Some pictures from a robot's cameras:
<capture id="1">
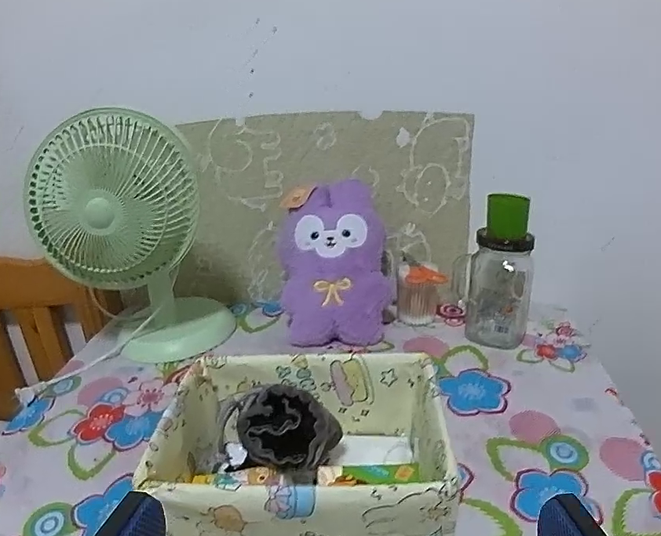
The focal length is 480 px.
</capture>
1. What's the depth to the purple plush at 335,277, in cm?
59.0 cm
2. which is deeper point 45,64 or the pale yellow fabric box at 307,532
Point 45,64
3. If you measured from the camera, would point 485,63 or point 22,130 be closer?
Point 485,63
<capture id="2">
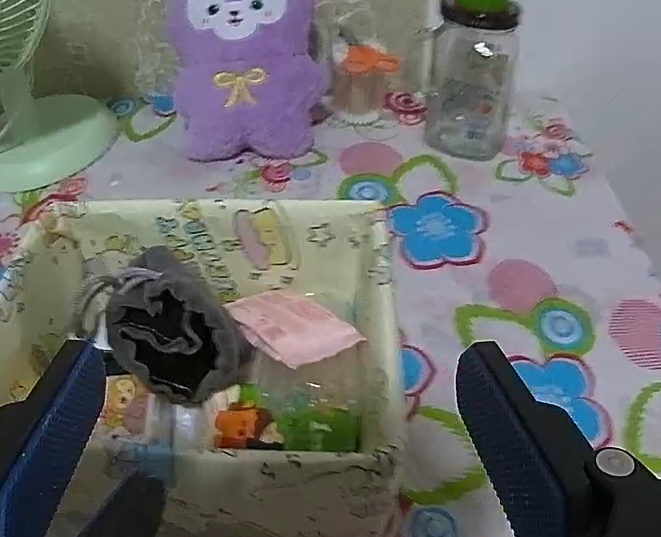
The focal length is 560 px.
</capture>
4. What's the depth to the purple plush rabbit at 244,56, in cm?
45.0 cm
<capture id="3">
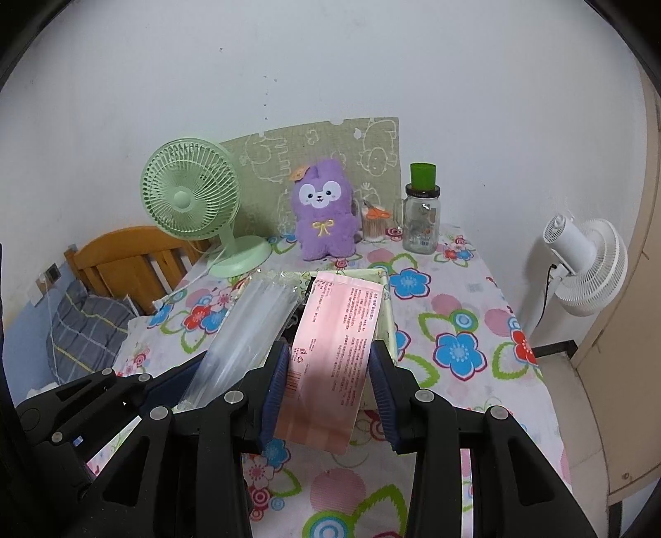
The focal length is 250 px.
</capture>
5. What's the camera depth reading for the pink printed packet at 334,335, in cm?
12.3 cm
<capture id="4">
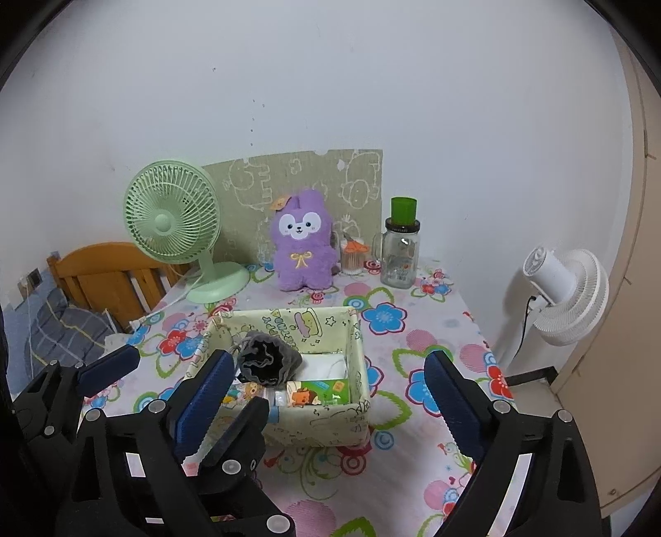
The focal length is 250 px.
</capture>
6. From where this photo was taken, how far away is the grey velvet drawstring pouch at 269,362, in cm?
26.1 cm
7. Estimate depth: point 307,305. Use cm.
50.3 cm
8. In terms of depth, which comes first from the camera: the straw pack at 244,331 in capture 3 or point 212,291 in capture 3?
The straw pack at 244,331 in capture 3
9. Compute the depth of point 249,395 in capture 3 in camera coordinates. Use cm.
7.9 cm
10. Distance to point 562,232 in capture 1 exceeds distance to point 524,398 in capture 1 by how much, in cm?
18.6 cm
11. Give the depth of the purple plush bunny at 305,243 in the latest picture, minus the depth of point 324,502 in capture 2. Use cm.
31.6 cm
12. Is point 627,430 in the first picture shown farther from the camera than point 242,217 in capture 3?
No
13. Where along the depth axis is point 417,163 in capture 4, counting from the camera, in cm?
52.5 cm
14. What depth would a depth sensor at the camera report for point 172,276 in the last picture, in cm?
65.9 cm
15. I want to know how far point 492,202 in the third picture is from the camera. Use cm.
55.4 cm
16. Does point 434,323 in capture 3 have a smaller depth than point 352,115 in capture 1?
Yes
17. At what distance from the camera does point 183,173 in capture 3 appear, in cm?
36.9 cm
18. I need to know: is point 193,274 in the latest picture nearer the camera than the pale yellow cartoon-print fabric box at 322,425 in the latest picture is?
No
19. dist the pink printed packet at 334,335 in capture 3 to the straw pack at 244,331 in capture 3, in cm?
5.2 cm
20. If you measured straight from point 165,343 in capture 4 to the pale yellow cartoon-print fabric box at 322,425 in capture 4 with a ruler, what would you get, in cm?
37.2 cm
